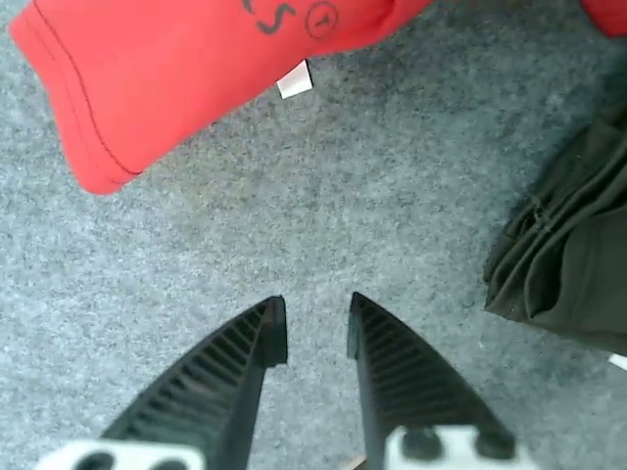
The distance between the lens and the spot at pixel x=370, y=389 is 4 inches.
Comparing the spot at pixel x=141, y=149 with the spot at pixel x=261, y=422, the object at greater depth is the spot at pixel x=261, y=422.
Of the red shirt located at x=146, y=70 and the spot at pixel x=423, y=391, the camera is closer to the spot at pixel x=423, y=391.
Between the spot at pixel x=83, y=81 and the red shirt located at x=146, y=70, the distance is 1 inch.
Seen from the camera, the spot at pixel x=168, y=46 lies at a depth of 6 inches.
Measured from the camera, the spot at pixel x=83, y=81 is 6 inches away.
Looking through the camera, the spot at pixel x=97, y=334 is about 9 inches away.
The direct distance between the spot at pixel x=141, y=149 and the spot at pixel x=423, y=391 works out to 4 inches.
